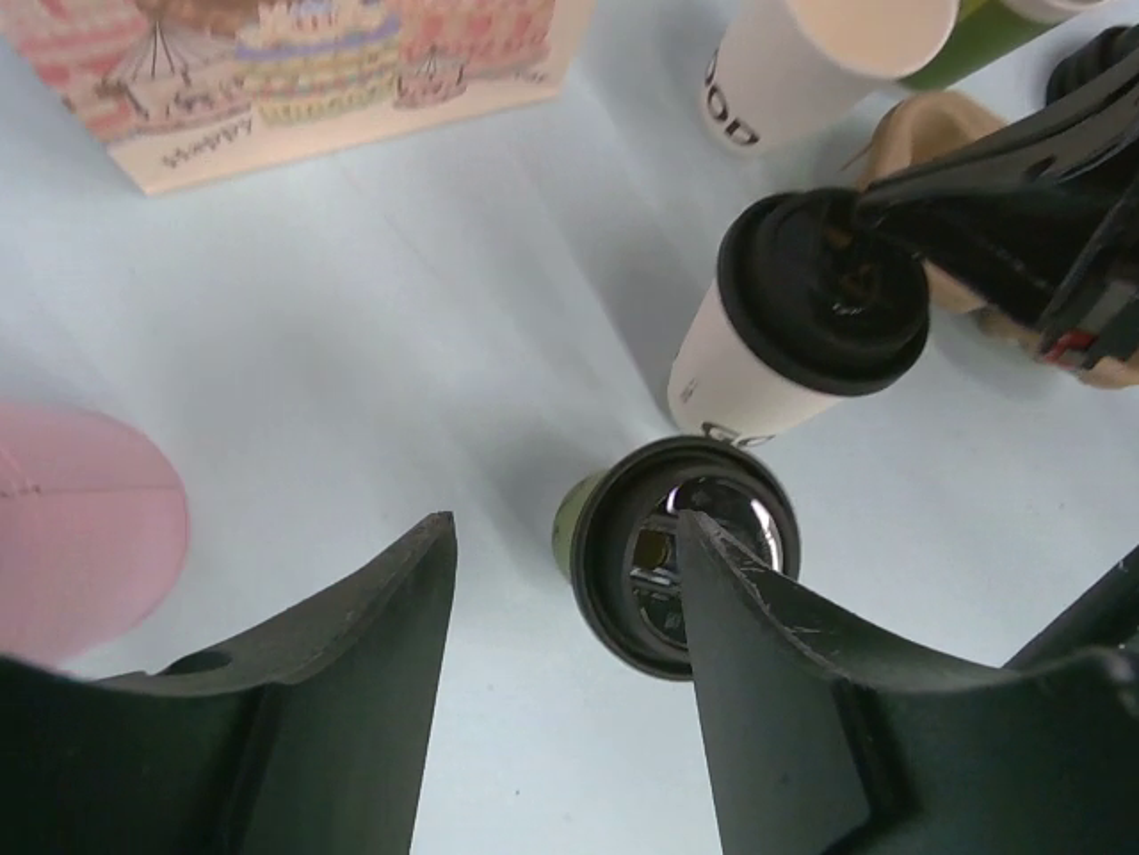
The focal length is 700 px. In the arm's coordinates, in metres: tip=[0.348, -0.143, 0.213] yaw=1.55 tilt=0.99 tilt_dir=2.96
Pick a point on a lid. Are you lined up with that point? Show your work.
Lid: at (821, 294)
Where the gripper would land if lowered vertically: (478, 503)
Offset right in the picture ≈ 0.120 m
Offset up in the picture ≈ 0.081 m
Picture right, in the arm's axes = (cos(yaw), sin(yaw)) = (cos(1.55), sin(1.55)) = (0.021, 1.000)
Picture up, in the arm's axes = (-sin(yaw), cos(yaw)) = (-1.000, 0.021)
Move = offset right × picture right + offset up × picture up = 0.120 × (0.021, 1.000) + 0.081 × (-1.000, 0.021) = (-0.078, 0.122) m
Target = tip + move = (0.348, -0.143) + (-0.078, 0.122) = (0.270, -0.021) m
Distance to move = √((-0.078)² + 0.122²) = 0.145 m
Lined up (within 0.02 m)? 0.145 ≥ 0.02, so no
